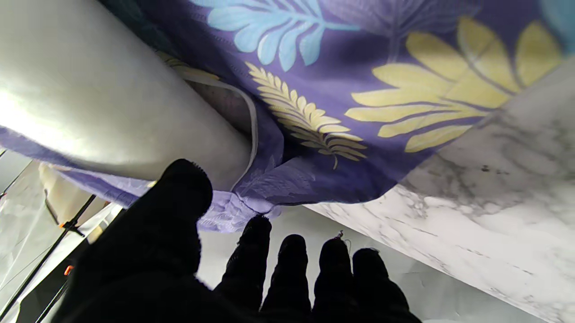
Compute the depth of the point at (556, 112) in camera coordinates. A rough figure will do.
8 centimeters
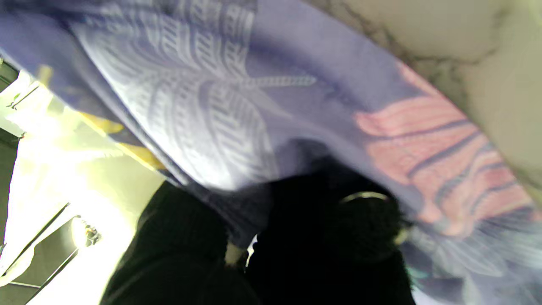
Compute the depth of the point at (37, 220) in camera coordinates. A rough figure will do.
113 centimeters
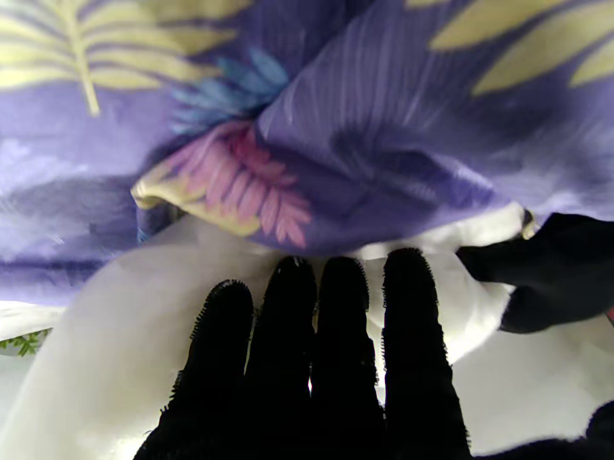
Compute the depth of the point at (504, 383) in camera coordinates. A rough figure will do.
80 centimeters
